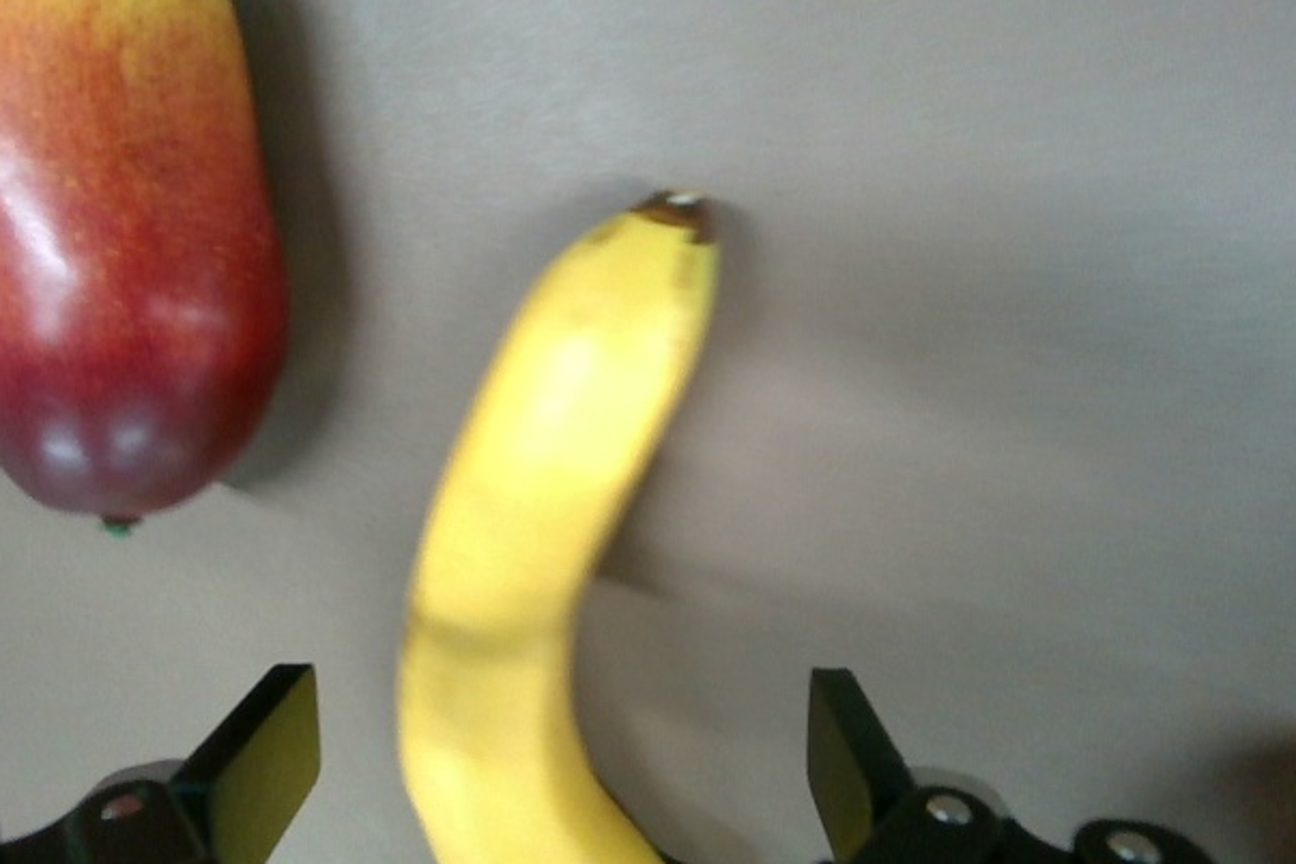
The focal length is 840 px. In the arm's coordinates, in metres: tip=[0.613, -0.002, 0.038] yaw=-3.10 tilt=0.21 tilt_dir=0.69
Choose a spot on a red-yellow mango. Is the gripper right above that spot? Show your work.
Red-yellow mango: at (104, 220)
Where the gripper would land: (603, 611)
Error right in the picture ~ -0.077 m
Error up in the picture ~ 0.096 m
Picture right, in the arm's axes = (cos(yaw), sin(yaw)) = (cos(-3.10), sin(-3.10)) = (-0.999, -0.042)
Picture up, in the arm's axes = (-sin(yaw), cos(yaw)) = (0.042, -0.999)
Move = error right * picture right + error up * picture up = -0.077 * (-0.999, -0.042) + 0.096 * (0.042, -0.999) = (0.081, -0.093) m
Target = tip + move = (0.613, -0.002) + (0.081, -0.093) = (0.694, -0.095) m
Length of the move = sqrt(0.081**2 + (-0.093)**2) = 0.123 m
Lined up (within 0.02 m)? 0.123 >= 0.02, so no
